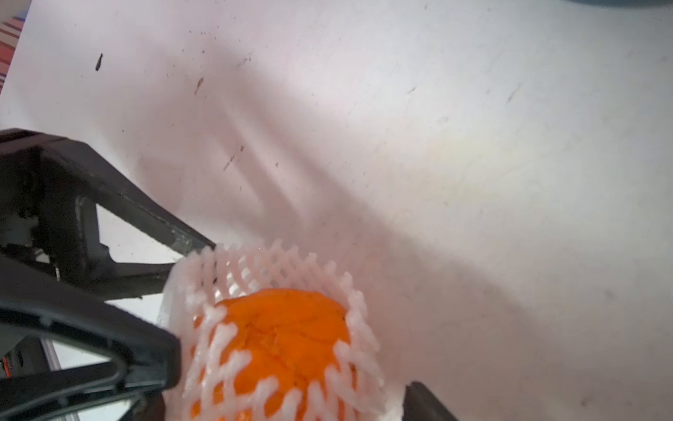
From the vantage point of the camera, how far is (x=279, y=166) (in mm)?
157

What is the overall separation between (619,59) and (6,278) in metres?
0.177

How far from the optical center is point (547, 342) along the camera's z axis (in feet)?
0.365

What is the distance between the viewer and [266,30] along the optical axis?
0.555ft

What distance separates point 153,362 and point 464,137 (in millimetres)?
122

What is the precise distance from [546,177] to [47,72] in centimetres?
41.3

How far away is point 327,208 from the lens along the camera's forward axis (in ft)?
0.472

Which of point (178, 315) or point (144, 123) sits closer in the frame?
point (178, 315)

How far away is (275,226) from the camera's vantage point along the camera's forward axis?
154 millimetres

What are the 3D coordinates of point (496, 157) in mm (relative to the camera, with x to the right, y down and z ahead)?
(53, -17, 120)

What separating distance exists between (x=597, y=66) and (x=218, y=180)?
0.523 feet

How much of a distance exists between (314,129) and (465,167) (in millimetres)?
66

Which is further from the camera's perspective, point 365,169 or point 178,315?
point 365,169

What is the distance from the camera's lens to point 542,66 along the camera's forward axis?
0.118 metres

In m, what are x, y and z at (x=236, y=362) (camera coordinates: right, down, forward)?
(-0.027, 0.038, 0.082)

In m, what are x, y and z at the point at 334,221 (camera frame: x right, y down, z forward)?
(-0.002, 0.005, 0.142)

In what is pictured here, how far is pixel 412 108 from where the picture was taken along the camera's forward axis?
13.3 centimetres

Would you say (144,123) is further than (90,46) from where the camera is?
No

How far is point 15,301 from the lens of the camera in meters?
0.063

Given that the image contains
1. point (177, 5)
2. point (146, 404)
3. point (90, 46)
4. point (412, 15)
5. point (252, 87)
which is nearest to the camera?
point (146, 404)

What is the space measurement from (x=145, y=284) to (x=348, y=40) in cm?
13.5

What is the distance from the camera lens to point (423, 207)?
128 millimetres

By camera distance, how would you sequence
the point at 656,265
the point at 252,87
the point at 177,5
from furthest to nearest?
the point at 177,5
the point at 252,87
the point at 656,265
